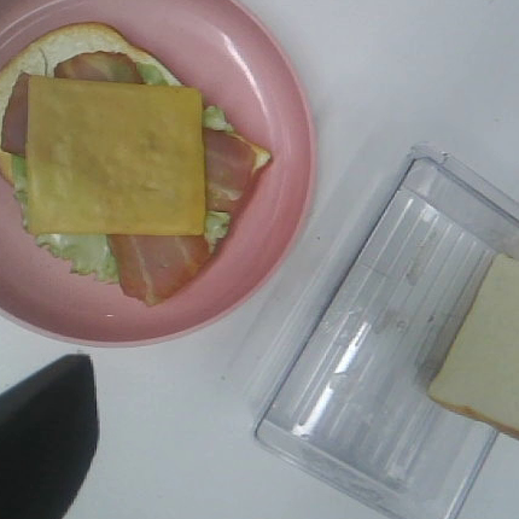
- fingertip move to the pink plate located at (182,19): left 79 mm; up 68 mm; forward 272 mm
- lateral correction for the sandwich located at (132,175): left
- TCP approach distance the sandwich located at (132,175): 210 mm
